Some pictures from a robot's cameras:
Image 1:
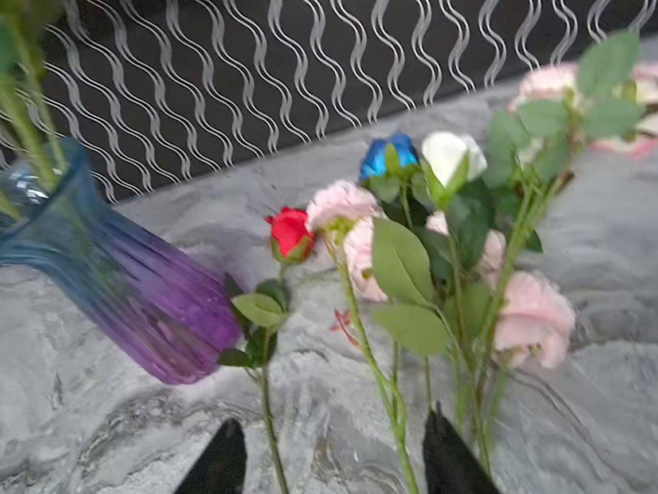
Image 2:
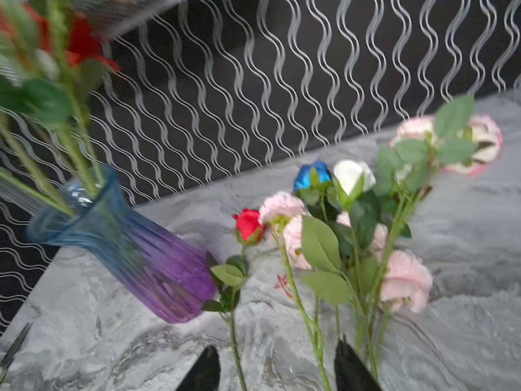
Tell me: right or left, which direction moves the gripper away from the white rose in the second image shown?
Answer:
Left.
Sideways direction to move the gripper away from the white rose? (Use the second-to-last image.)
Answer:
Left.
